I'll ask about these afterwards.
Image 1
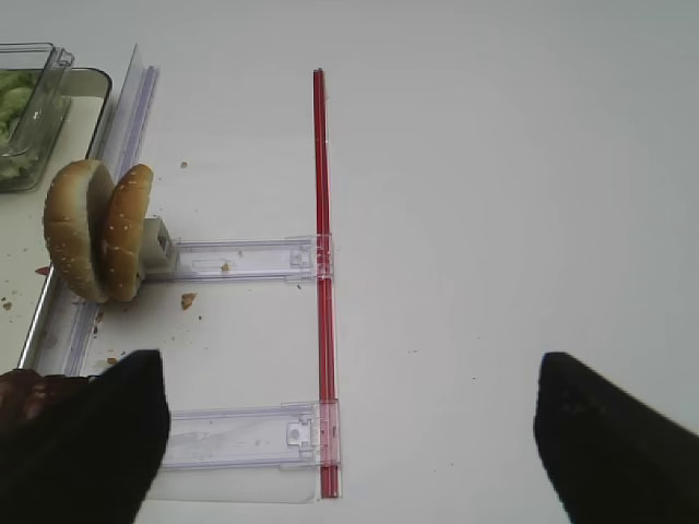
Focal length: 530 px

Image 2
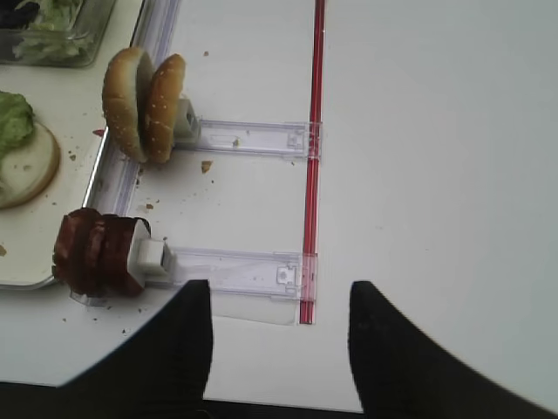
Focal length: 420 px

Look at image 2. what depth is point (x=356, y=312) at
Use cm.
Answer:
Roughly 11.0cm.
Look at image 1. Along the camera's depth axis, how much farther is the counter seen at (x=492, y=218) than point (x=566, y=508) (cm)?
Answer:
Roughly 33.0cm.
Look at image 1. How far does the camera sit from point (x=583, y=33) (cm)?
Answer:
Roughly 59.7cm.
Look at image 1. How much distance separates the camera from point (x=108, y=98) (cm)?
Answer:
Roughly 47.8cm.
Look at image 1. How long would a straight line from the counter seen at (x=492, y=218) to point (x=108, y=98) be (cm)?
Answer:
Roughly 35.1cm.
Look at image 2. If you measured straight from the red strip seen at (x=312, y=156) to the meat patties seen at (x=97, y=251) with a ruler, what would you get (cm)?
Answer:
Roughly 20.0cm.
